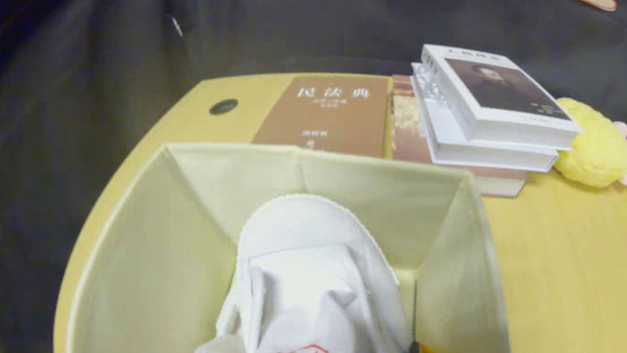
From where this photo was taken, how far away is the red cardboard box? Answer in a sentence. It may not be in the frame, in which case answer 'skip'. skip
